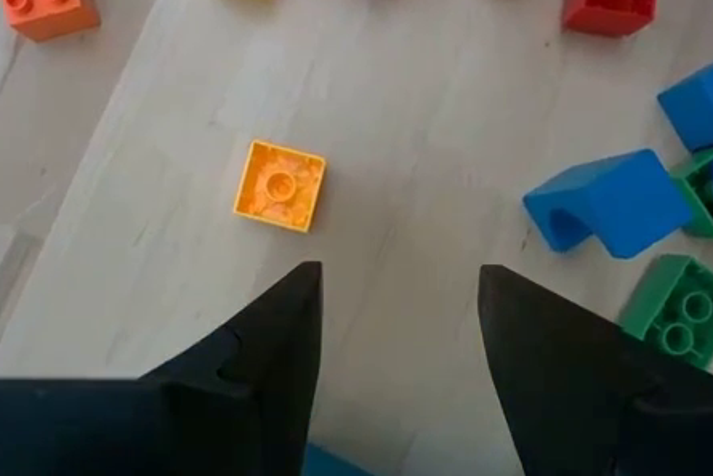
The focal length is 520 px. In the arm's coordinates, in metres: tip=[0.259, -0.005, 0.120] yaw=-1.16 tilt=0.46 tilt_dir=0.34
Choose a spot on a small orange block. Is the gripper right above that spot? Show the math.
Small orange block: pixel (281, 185)
Where the gripper would land: (354, 271)
Error right in the picture ≈ -0.032 m
Error up in the picture ≈ 0.037 m
Picture right, in the arm's axes = (cos(yaw), sin(yaw)) = (cos(-1.16), sin(-1.16)) = (0.399, -0.917)
Picture up, in the arm's axes = (-sin(yaw), cos(yaw)) = (0.917, 0.399)
Move = error right × picture right + error up × picture up = -0.032 × (0.399, -0.917) + 0.037 × (0.917, 0.399) = (0.021, 0.044) m
Goal = tip + move = (0.259, -0.005) + (0.021, 0.044) = (0.280, 0.039) m
Distance to move = √(0.021² + 0.044²) = 0.049 m
Lined up (within 0.02 m)? 0.049 ≥ 0.02, so no
